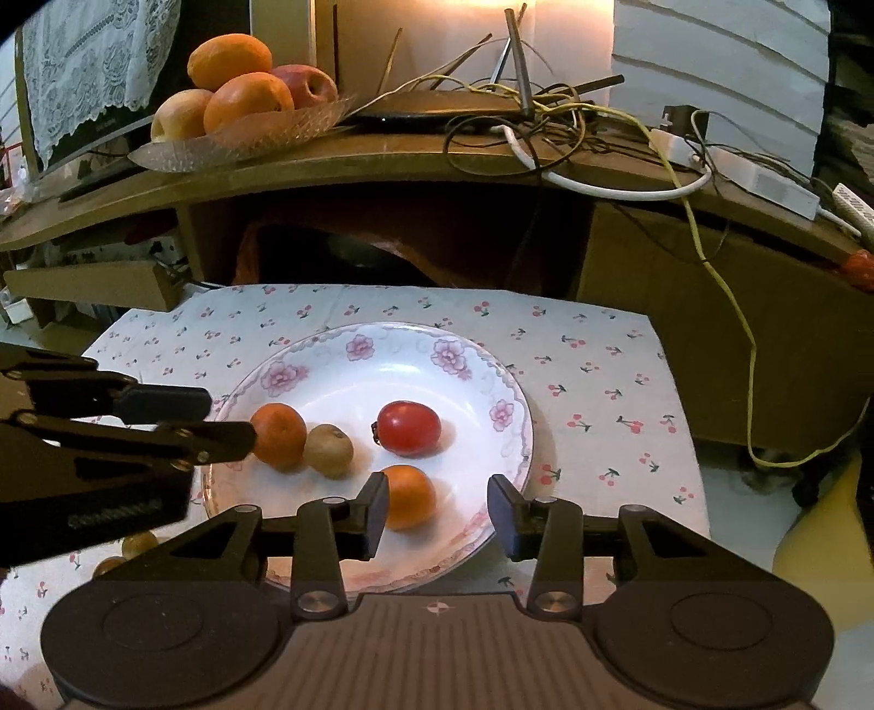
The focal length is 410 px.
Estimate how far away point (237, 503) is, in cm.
18.9
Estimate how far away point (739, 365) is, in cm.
31.8
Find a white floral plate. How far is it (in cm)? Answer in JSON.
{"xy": [341, 376], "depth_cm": 26.5}
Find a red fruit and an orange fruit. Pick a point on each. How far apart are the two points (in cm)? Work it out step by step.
Red fruit: at (405, 427), depth ≈ 21.1 cm
Orange fruit: at (280, 430), depth ≈ 20.3 cm
Difference in the image plane ≈ 6.7 cm
Depth difference = 21.1 - 20.3 = 0.8 cm
Distance = √(difference in the image plane² + depth difference²) = √(6.7² + 0.8²) = 6.7 cm
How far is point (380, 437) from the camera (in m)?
0.216
